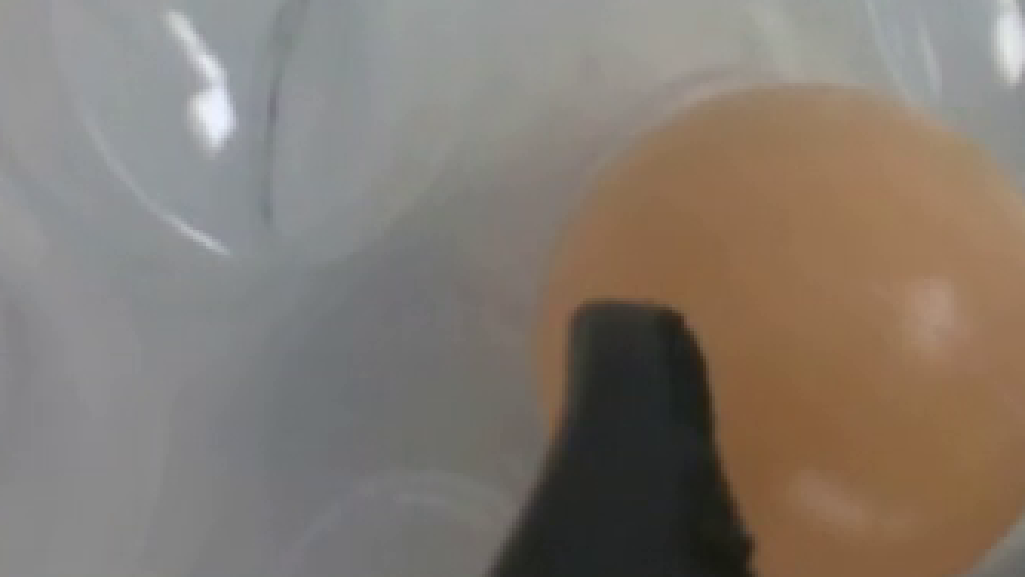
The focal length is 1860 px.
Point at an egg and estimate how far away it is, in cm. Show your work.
Location: (863, 277)
Opposite edges: (620, 157), (1024, 506)
Apparent span = sqrt((1024 - 620)^2 + (506 - 157)^2) = 534 px
Real span: about 4.0 cm
Depth = focal length * real span / apparent span = 1860 * 4.0 / 534 = 13.9 cm
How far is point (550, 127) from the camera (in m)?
0.169
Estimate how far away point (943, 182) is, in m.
0.142
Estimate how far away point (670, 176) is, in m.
0.147
